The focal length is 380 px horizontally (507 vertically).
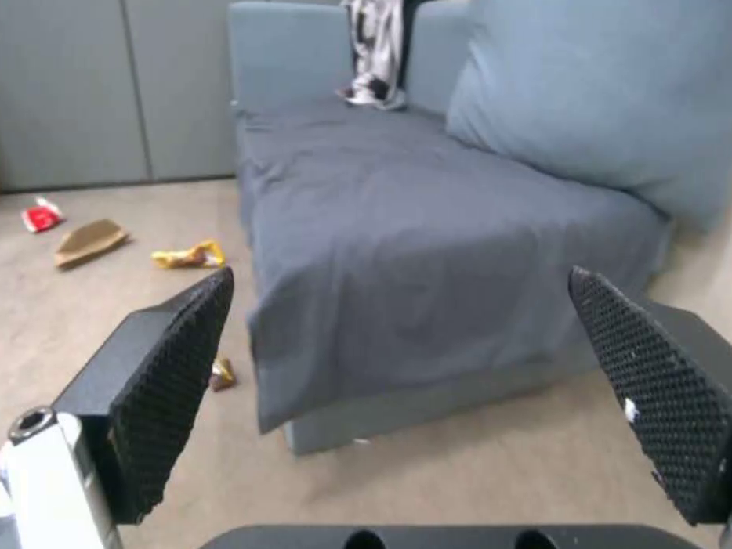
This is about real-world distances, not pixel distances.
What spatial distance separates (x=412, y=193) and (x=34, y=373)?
2.571ft

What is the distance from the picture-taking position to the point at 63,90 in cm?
155.0

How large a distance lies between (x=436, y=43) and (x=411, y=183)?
0.715 metres

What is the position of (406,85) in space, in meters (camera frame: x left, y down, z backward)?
(-0.154, -0.549, -1.480)

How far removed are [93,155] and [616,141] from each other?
6.359 ft

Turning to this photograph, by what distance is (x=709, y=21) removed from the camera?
1.907 feet

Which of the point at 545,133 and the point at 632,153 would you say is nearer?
the point at 632,153

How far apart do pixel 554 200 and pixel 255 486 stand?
607 millimetres

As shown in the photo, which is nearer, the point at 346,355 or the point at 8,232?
the point at 346,355

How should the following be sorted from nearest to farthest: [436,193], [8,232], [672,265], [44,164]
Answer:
[436,193], [672,265], [8,232], [44,164]

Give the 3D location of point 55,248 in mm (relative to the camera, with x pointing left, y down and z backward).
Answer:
(1003, -63, -1218)

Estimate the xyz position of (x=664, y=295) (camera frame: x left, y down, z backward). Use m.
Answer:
(-0.632, 0.034, -0.800)

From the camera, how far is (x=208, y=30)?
1648 millimetres

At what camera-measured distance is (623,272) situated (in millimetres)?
697

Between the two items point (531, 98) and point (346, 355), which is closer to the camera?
point (346, 355)

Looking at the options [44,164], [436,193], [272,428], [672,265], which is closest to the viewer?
[272,428]

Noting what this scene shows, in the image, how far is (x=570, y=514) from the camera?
56.8 centimetres

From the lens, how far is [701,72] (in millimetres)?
599

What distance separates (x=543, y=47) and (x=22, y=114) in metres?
1.917

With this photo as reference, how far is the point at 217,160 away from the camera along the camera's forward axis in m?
1.847

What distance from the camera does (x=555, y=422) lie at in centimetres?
71.0

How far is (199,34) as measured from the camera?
1.642 meters

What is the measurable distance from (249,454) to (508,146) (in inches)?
28.47
